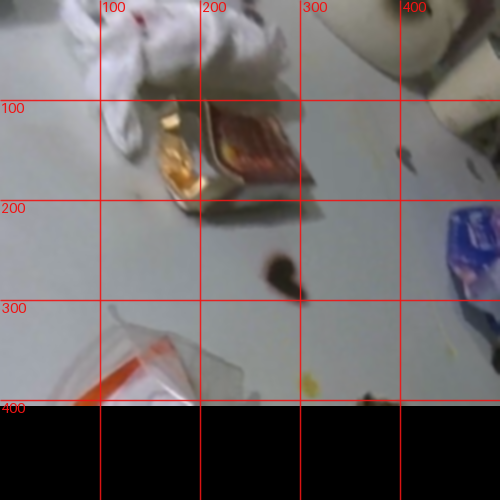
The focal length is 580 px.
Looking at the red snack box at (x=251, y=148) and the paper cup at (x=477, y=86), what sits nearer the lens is the red snack box.
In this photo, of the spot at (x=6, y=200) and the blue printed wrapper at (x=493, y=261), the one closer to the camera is the spot at (x=6, y=200).
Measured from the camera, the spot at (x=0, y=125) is 25.0 cm away.
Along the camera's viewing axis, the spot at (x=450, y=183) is 54.0 cm out.
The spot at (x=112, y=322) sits 23.2 cm from the camera.
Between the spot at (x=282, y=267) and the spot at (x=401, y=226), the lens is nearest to the spot at (x=282, y=267).
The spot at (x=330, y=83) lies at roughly 47.8 cm from the camera.
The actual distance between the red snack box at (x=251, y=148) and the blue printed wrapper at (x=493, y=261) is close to 21.4 cm.
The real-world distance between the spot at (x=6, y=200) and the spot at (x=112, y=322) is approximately 7.0 cm.
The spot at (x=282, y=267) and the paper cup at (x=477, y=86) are 36.5 cm apart.
